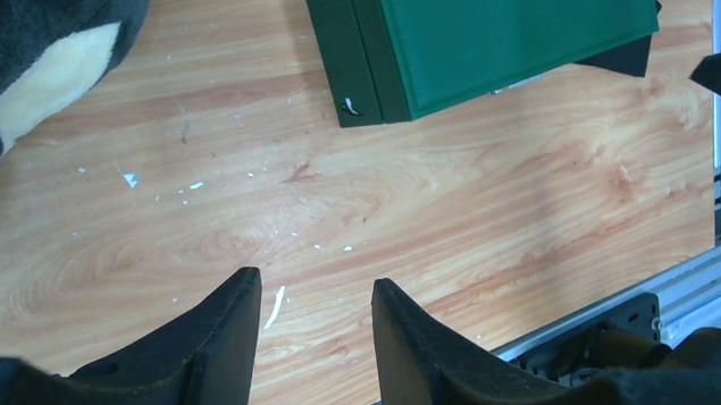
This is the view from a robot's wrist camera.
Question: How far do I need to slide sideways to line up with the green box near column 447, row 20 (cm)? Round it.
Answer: right 7 cm

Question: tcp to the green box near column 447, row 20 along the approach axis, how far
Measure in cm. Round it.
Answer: around 19 cm

